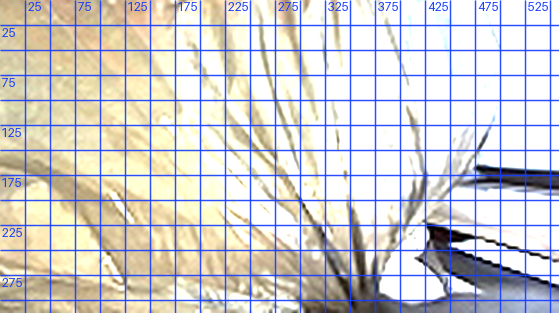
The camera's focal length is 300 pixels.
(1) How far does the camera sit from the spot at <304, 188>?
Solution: 12.4 centimeters
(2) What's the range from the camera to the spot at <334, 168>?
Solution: 12.4 centimeters
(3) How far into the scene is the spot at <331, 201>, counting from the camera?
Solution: 12.4 centimeters
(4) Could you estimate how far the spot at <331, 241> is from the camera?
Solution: 12.4 centimeters
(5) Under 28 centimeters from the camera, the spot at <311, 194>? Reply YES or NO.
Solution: YES
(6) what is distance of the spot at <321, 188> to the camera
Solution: 12.4 centimeters
